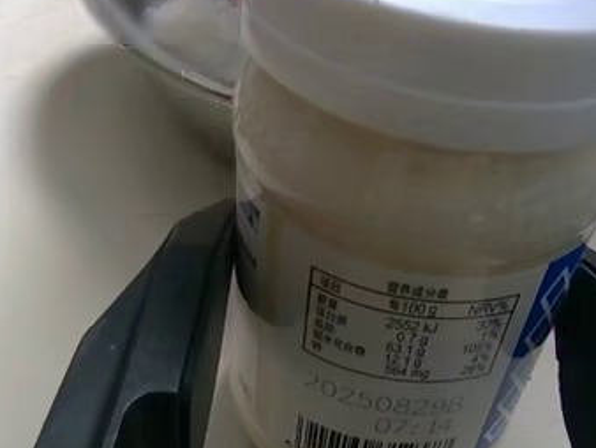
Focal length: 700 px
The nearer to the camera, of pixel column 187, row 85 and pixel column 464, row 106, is pixel column 464, row 106.
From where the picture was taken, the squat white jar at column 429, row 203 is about 7cm away.
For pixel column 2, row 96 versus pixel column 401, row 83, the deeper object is pixel column 2, row 96.
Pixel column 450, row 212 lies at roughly 7cm from the camera.
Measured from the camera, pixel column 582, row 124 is 7cm away.
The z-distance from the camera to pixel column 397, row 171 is 7cm.
